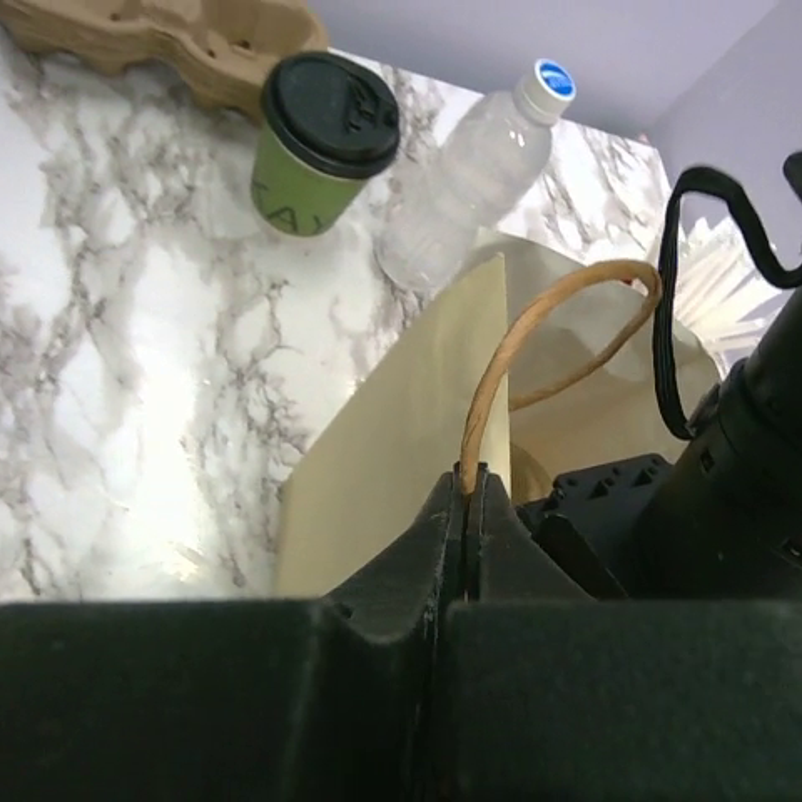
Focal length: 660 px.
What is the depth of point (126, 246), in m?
0.428
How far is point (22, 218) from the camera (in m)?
0.400
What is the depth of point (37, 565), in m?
0.344
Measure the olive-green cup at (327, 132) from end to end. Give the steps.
Real span ≈ 12.1 cm
Opposite edges: (315, 234), (338, 55)
Span in pixels = sqrt((338 - 315)^2 + (234 - 55)^2) = 180 px
